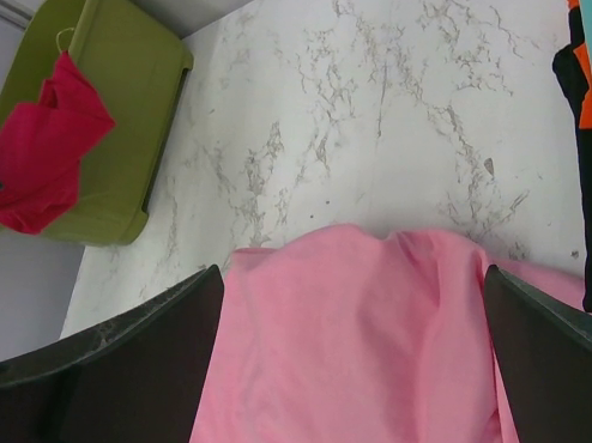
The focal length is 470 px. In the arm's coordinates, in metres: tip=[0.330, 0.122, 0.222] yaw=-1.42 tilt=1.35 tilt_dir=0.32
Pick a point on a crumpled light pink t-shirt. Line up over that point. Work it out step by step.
Crumpled light pink t-shirt: at (348, 381)
Where the gripper would land: (547, 351)
Error right in the image ≈ -0.128 m
Error up in the image ≈ -0.014 m
Image right, in the arm's axes = (cos(yaw), sin(yaw)) = (cos(-1.42), sin(-1.42)) = (0.150, -0.989)
Image up, in the arm's axes = (-sin(yaw), cos(yaw)) = (0.989, 0.150)
Move = error right × image right + error up × image up = -0.128 × (0.150, -0.989) + (-0.014) × (0.989, 0.150) = (-0.033, 0.124) m
Target = tip + move = (0.330, 0.122) + (-0.033, 0.124) = (0.297, 0.246) m
Length of the move = √((-0.033)² + 0.124²) = 0.128 m
Lined up before the move (within 0.02 m)? 0.128 ≥ 0.02, so no
